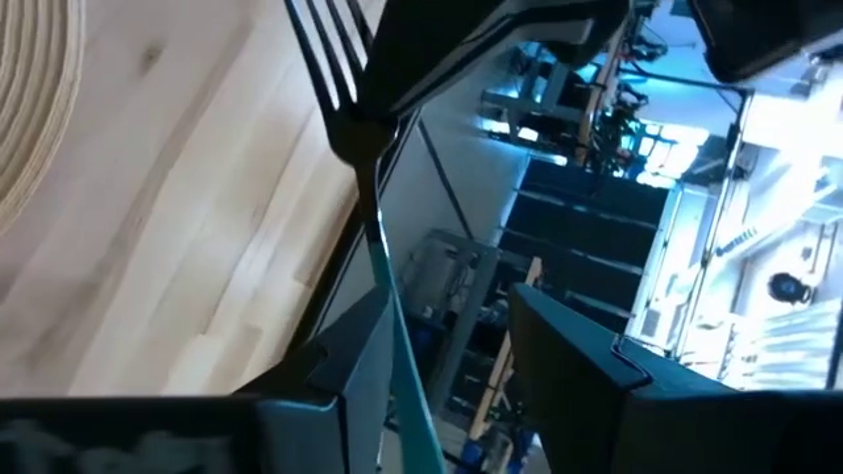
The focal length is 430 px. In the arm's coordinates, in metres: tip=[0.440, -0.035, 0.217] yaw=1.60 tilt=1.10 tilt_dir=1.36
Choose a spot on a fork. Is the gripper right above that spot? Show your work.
Fork: pixel (361, 137)
Where the gripper would land: (8, 148)
Gap right in the picture ≈ 0.032 m
Gap up in the picture ≈ 0.026 m
Picture right, in the arm's axes = (cos(yaw), sin(yaw)) = (cos(1.60), sin(1.60)) = (-0.029, 1.000)
Picture up, in the arm's axes = (-sin(yaw), cos(yaw)) = (-1.000, -0.029)
Move = gap right × picture right + gap up × picture up = 0.032 × (-0.029, 1.000) + 0.026 × (-1.000, -0.029) = (-0.027, 0.031) m
Goal = tip + move = (0.440, -0.035) + (-0.027, 0.031) = (0.413, -0.004) m
Distance to move = √((-0.027)² + 0.031²) = 0.041 m
Lined up (within 0.02 m)? 0.041 ≥ 0.02, so no
